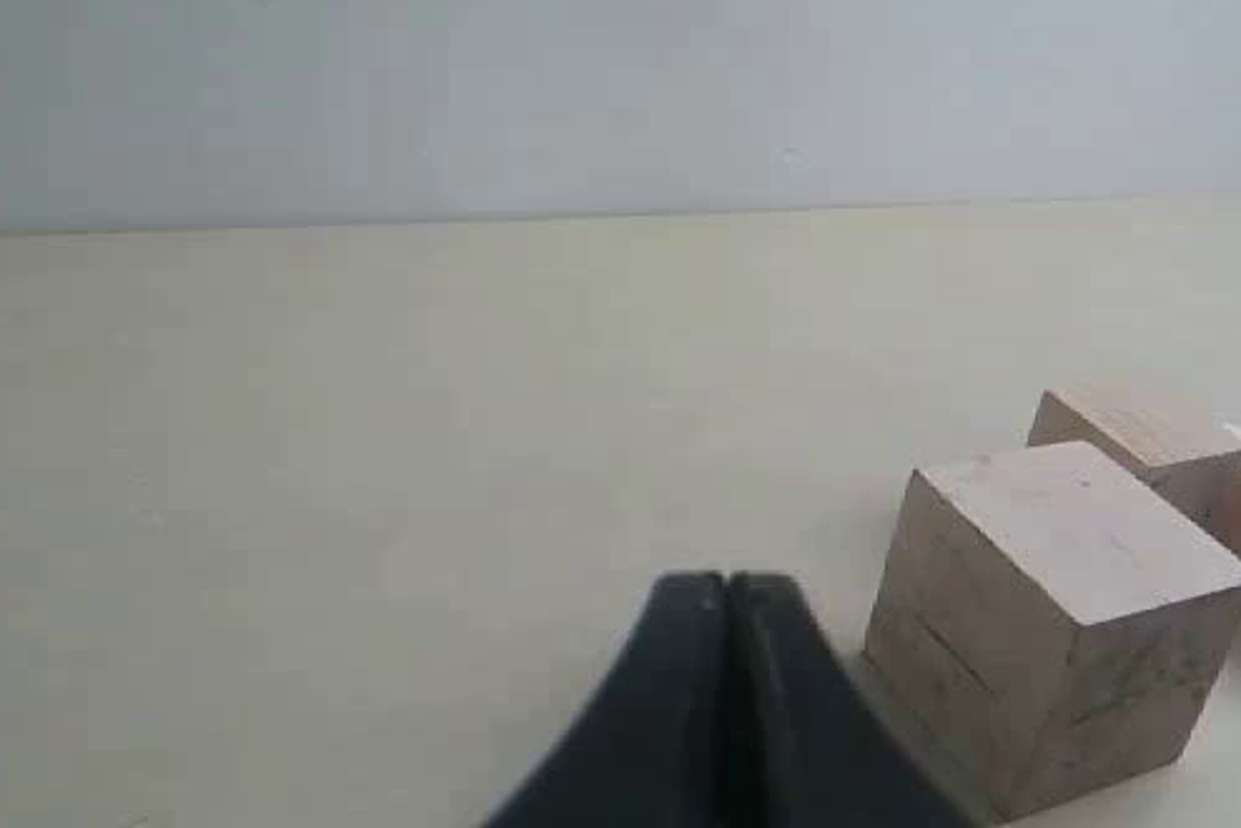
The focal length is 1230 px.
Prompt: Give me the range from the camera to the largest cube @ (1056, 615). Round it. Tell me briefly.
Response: Looks like 0.35 meters.

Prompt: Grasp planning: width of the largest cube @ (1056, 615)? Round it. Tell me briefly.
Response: Approximately 0.12 meters.

